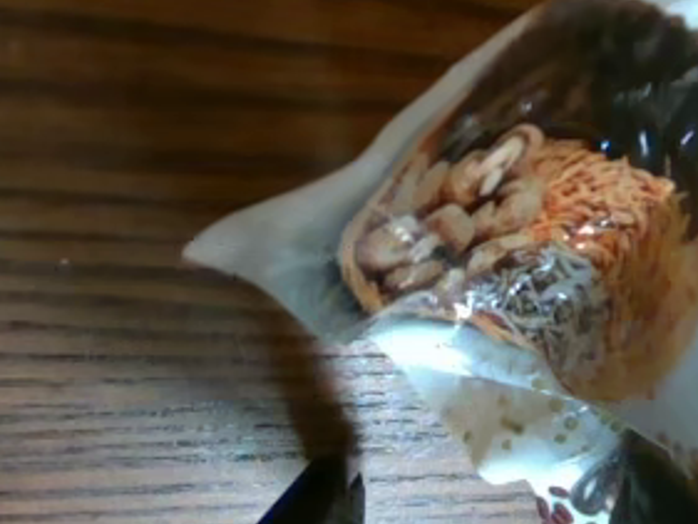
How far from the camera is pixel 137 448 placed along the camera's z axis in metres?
0.095

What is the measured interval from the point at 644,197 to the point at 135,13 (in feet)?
0.157

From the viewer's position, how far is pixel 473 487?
4.04 inches

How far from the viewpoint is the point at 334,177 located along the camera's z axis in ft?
0.250

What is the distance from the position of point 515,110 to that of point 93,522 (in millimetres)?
70

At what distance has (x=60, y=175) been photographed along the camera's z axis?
0.076m

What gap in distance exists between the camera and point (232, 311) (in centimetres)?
8.5

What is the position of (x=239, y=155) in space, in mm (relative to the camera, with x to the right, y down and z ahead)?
(-10, -10, 75)

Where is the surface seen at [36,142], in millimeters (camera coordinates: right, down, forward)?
(-27, -10, 74)

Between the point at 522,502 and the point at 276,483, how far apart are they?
0.032 metres

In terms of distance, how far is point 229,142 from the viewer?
2.92 inches

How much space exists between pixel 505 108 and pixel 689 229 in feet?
0.076

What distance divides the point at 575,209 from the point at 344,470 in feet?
0.127

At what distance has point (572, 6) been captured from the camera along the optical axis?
6.6 centimetres

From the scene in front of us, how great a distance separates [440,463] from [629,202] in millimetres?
42

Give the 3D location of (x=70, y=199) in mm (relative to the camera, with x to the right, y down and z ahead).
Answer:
(-25, -6, 77)

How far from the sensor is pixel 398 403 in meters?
0.093

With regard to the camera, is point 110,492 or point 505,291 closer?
point 505,291

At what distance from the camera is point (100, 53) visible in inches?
2.72

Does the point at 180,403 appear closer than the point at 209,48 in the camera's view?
No
